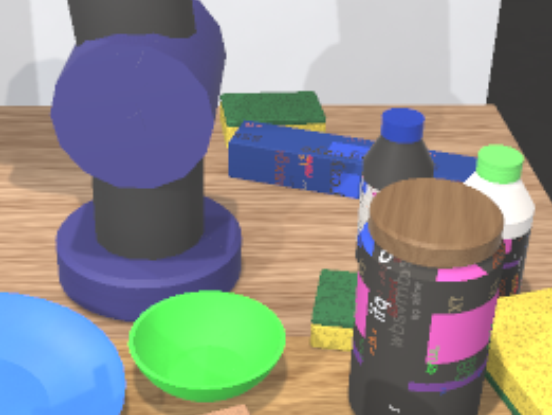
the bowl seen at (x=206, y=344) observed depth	0.68m
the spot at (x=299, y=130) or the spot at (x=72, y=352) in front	the spot at (x=72, y=352)
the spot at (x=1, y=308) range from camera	0.69m
